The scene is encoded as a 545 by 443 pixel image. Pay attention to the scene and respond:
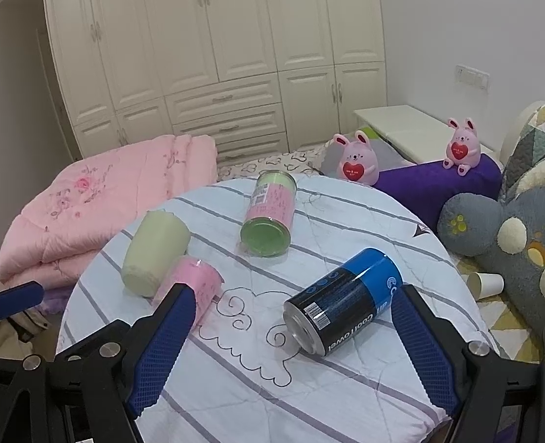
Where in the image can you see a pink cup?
(195,284)

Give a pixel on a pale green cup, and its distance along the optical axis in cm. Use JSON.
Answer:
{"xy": [156, 254], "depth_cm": 37.3}

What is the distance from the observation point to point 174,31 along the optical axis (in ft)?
5.346

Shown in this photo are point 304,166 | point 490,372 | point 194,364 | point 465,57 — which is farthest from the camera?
point 304,166

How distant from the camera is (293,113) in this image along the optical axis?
2.047 meters

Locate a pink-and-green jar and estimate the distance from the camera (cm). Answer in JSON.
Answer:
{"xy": [271, 214], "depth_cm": 38.5}

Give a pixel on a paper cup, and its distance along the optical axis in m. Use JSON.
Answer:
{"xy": [485, 283], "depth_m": 0.590}

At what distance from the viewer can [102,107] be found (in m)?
1.831

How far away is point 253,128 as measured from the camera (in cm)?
207.8

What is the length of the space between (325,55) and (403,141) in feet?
3.285

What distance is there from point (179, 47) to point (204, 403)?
6.695 ft

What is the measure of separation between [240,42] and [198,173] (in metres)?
1.073

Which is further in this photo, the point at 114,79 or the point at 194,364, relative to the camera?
the point at 114,79

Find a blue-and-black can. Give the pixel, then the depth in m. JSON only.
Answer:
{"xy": [343, 299], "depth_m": 0.260}

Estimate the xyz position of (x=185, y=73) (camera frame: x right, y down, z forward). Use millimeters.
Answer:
(-607, -990, 1805)

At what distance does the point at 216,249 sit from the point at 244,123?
5.799 ft

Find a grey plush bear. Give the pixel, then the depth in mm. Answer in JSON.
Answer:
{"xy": [542, 251], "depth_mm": 482}

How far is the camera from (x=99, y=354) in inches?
2.86

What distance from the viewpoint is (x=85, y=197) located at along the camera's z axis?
106.3cm

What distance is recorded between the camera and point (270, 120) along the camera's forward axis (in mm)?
2058

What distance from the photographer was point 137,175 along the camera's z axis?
118.4cm

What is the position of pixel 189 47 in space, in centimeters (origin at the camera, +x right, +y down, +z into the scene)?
(-57.1, -114.2, 170.9)

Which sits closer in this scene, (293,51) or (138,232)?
(138,232)
